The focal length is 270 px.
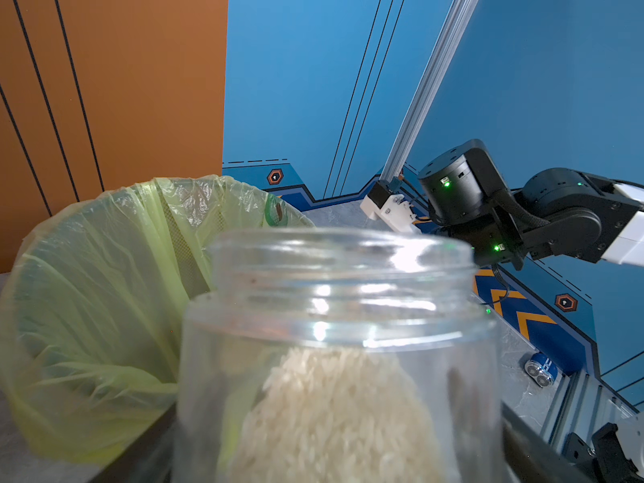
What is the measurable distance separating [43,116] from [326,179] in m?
0.579

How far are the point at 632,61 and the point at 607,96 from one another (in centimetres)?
6.0

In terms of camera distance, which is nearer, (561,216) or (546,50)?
(561,216)

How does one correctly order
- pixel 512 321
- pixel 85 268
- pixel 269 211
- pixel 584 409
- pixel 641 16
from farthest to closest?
1. pixel 512 321
2. pixel 584 409
3. pixel 641 16
4. pixel 269 211
5. pixel 85 268

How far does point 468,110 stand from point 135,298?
842 mm

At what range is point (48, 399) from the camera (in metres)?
0.151

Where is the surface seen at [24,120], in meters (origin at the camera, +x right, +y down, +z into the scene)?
(-0.396, -0.152, 0.385)

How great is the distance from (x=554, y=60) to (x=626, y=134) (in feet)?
0.681

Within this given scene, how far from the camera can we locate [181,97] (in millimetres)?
470

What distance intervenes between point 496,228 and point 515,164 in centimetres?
54.4

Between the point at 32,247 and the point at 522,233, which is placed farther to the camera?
the point at 522,233

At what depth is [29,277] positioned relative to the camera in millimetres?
193

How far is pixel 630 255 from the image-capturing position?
219 millimetres

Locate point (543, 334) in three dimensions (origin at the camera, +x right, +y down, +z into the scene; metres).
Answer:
(0.602, 0.235, 0.698)

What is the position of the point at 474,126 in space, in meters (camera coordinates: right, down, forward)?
(0.427, -0.300, 0.723)

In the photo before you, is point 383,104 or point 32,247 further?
point 383,104

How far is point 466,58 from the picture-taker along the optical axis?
698 mm

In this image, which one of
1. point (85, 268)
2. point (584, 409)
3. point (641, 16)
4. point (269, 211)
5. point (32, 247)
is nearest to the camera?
point (32, 247)

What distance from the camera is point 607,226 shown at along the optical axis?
0.215 meters

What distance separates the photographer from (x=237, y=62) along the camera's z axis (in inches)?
19.21

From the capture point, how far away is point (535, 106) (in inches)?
23.82

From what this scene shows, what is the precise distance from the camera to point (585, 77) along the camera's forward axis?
0.529m

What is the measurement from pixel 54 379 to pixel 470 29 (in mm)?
952
